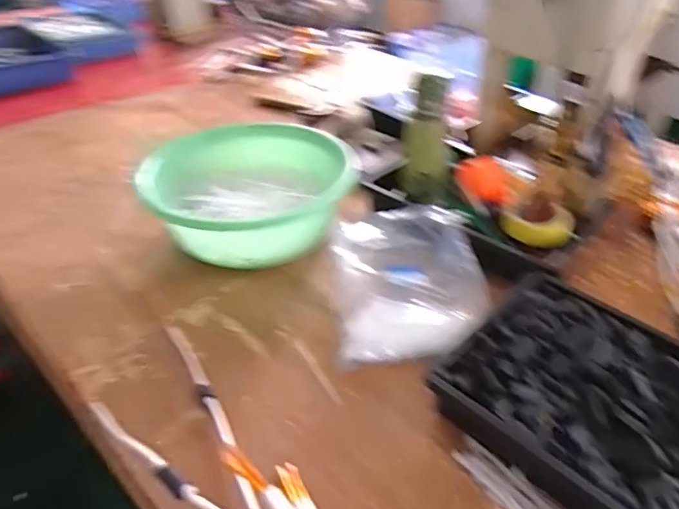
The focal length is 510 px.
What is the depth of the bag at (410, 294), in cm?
69.8
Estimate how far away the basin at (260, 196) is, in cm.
80.8
